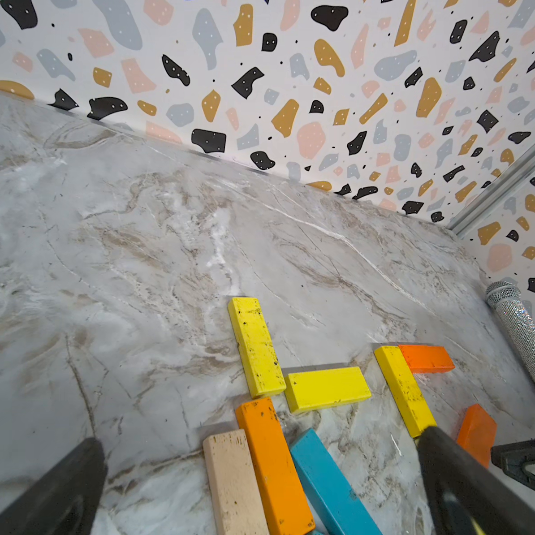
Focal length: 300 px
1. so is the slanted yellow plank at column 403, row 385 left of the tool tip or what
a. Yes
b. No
b. No
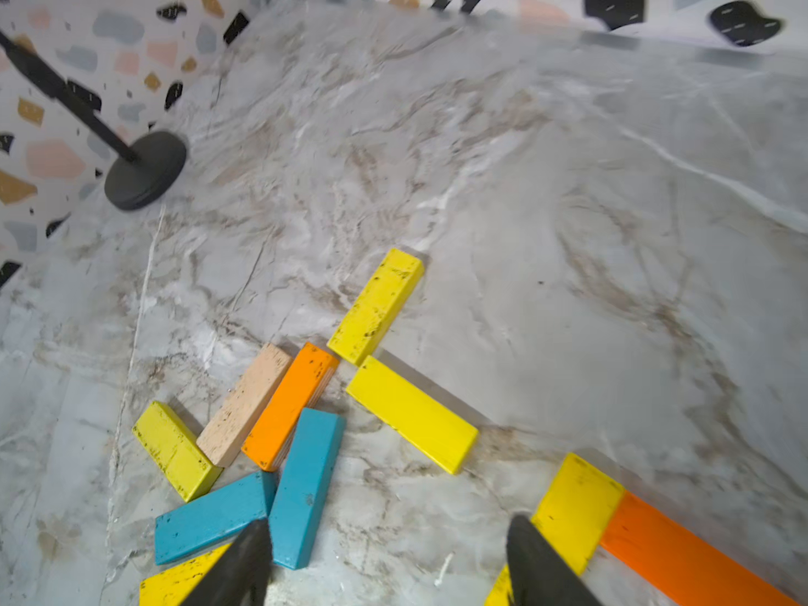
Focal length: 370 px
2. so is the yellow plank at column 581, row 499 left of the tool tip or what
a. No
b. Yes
a. No
